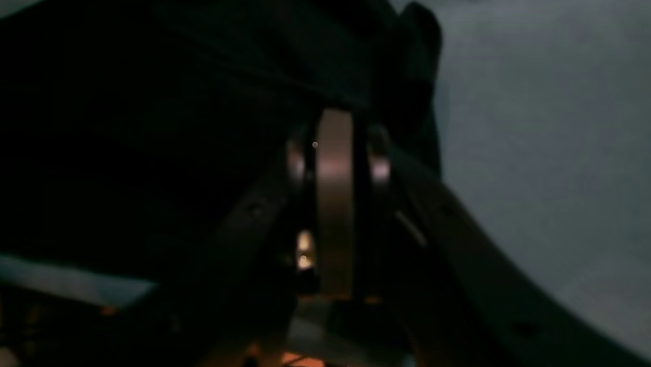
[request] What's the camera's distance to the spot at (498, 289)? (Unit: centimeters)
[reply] 6.2 centimeters
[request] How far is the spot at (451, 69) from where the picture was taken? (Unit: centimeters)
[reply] 19.1 centimeters
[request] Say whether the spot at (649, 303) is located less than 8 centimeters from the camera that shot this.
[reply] nope
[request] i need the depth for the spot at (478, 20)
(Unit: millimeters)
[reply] 187 millimeters
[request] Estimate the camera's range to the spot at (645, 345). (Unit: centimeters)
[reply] 14.9 centimeters
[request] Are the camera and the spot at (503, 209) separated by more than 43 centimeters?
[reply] nope
